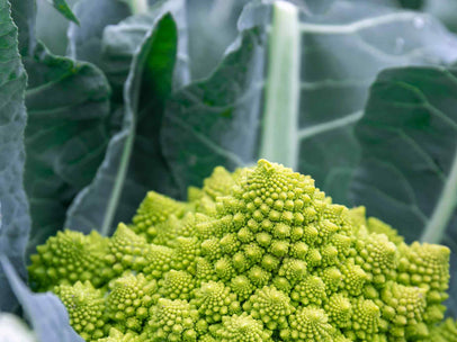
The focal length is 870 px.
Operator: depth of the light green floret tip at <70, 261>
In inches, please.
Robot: 12.1 in
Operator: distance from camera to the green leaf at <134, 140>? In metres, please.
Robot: 0.353 m
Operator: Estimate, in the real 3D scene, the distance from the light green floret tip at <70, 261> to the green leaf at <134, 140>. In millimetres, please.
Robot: 69 mm
